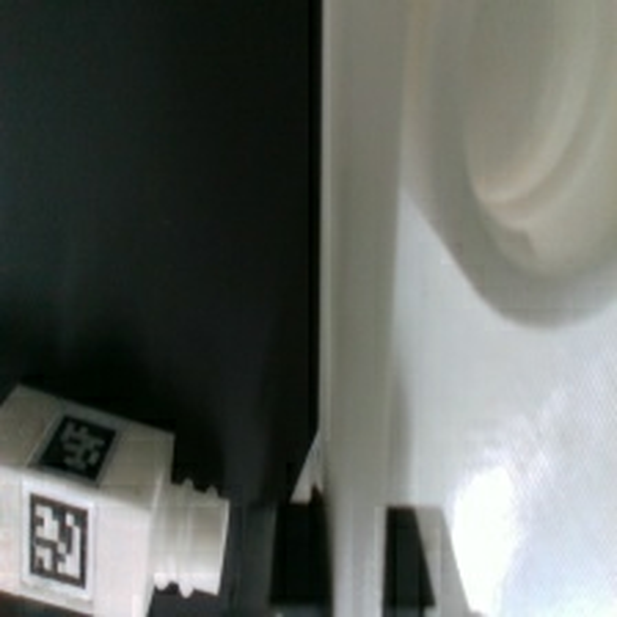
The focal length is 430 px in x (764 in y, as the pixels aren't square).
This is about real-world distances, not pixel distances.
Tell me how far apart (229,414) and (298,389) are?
0.029 meters

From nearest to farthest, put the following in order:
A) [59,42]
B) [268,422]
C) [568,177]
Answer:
[568,177] < [59,42] < [268,422]

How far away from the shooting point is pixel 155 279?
166 millimetres

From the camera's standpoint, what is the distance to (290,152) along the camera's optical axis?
0.157 m

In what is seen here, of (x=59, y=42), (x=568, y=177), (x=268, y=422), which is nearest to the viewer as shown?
(x=568, y=177)

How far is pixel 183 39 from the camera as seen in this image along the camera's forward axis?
0.149 meters

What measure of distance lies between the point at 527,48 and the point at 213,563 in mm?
144

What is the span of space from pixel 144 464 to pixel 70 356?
3.9 cm

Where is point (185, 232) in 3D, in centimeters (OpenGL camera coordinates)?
(-4.7, 1.5, -16.3)

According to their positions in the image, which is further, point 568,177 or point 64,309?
point 64,309

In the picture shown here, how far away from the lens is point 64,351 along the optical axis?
17.0 centimetres

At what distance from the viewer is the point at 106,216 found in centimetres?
16.1

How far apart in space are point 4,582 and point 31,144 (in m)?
0.088

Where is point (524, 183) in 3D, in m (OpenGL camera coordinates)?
(0.062, 0.020, -0.128)

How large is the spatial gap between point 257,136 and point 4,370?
0.114m

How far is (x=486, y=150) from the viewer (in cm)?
12.6

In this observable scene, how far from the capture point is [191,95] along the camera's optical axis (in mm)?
153

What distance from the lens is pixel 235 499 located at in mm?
185

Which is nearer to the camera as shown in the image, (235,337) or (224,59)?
(224,59)

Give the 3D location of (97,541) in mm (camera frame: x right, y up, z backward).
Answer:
(-75, -47, -153)

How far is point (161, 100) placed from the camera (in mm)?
153

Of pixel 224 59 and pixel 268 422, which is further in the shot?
pixel 268 422
